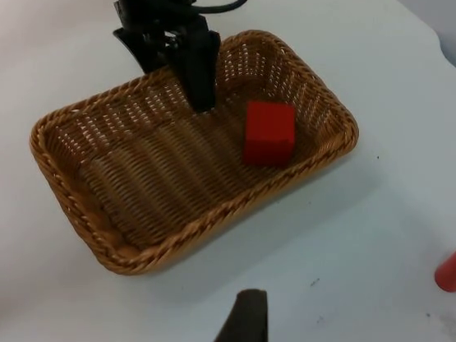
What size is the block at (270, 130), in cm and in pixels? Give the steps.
Actual size ≈ 6.6 cm
Edges: (267, 165), (273, 103)
Size in the image = √((273 - 267)² + (165 - 103)²) = 62 px
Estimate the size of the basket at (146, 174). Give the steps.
Actual size ≈ 29.3 cm
Edges: (65, 213), (310, 70)
Size in the image = √((310 - 65)² + (213 - 70)²) = 284 px
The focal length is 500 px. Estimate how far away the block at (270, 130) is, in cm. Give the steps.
Depth = focal length · actual size / size in the image = 500 · 6.6 / 62 = 53.2 cm
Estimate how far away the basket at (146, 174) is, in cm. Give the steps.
Depth = focal length · actual size / size in the image = 500 · 29.3 / 284 = 51.6 cm
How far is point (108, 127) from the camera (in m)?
0.529
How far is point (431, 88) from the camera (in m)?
0.647
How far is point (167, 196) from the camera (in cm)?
51.6
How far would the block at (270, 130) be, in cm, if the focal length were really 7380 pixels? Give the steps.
Depth = focal length · actual size / size in the image = 7380 · 6.6 / 62 = 785.6 cm
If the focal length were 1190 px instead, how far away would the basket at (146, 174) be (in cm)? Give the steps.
Depth = focal length · actual size / size in the image = 1190 · 29.3 / 284 = 122.8 cm
